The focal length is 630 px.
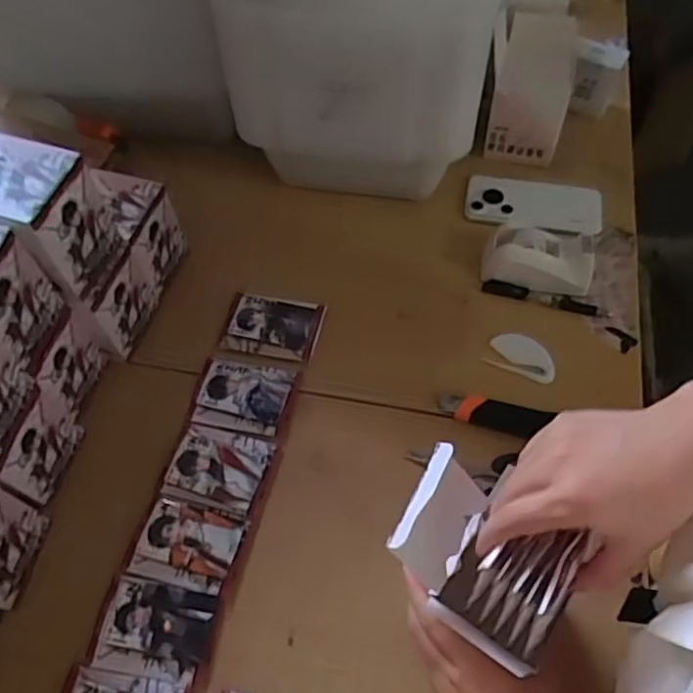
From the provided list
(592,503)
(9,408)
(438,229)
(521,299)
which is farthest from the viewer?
(438,229)

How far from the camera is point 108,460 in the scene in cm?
63.0

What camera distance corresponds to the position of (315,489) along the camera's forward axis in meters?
0.597

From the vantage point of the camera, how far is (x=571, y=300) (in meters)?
0.699

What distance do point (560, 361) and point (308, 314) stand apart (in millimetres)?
276

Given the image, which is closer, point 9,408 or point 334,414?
point 9,408

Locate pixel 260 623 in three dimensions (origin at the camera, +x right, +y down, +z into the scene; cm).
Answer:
(-7.3, 23.5, 53.8)

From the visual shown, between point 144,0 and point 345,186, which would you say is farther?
point 345,186

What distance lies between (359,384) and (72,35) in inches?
19.41

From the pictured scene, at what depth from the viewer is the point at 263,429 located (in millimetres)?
626

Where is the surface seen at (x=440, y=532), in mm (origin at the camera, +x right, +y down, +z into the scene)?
(69, 137, 465)

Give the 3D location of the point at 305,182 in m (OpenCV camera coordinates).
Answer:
(-0.050, -0.200, 0.773)

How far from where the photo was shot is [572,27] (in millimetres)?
778

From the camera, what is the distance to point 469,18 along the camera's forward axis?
1.798 ft

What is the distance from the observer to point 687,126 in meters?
1.465

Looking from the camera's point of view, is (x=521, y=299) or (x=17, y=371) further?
(x=521, y=299)

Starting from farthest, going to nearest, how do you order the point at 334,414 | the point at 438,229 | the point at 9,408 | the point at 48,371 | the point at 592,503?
the point at 438,229
the point at 334,414
the point at 48,371
the point at 9,408
the point at 592,503

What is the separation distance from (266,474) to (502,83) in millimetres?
514

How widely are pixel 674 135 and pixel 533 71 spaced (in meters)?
0.976

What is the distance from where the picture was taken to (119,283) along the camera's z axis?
624 mm

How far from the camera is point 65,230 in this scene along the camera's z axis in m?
0.534

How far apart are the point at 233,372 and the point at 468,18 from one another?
393mm

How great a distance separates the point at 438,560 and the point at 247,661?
195mm
